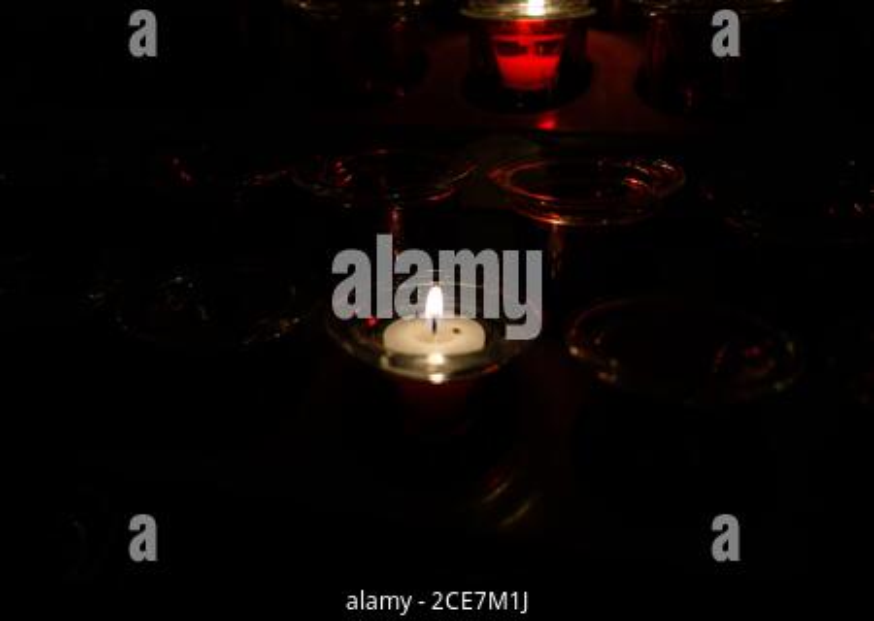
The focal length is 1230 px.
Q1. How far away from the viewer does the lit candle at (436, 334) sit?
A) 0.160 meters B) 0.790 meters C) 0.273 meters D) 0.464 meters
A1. D) 0.464 meters

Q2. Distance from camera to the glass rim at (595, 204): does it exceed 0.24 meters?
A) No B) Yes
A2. B) Yes

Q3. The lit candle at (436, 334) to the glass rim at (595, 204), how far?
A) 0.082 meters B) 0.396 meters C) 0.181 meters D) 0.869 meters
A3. A) 0.082 meters

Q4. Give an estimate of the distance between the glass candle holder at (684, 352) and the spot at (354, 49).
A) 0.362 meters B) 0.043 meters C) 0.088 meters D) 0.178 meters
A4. D) 0.178 meters

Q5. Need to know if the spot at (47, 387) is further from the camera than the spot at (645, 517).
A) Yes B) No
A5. A) Yes

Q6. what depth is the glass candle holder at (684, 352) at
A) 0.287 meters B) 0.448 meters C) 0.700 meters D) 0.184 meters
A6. B) 0.448 meters

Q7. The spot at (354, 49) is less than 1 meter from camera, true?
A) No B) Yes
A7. B) Yes

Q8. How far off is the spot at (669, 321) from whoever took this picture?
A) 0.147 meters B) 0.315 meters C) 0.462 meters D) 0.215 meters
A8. C) 0.462 meters

